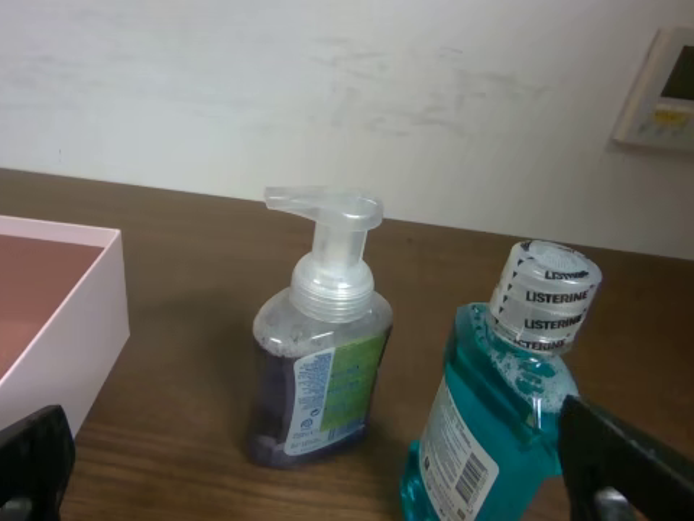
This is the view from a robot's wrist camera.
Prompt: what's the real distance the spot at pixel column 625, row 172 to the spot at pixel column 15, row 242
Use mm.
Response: 663

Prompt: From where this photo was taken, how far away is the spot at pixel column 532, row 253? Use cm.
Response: 17.6

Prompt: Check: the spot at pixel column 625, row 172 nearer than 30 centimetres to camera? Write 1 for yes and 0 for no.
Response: 0

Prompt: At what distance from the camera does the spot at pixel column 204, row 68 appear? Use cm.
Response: 53.5

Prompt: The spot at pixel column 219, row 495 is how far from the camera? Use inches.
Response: 10.0

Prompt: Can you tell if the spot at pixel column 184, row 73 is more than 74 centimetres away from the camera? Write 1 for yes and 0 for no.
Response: 0

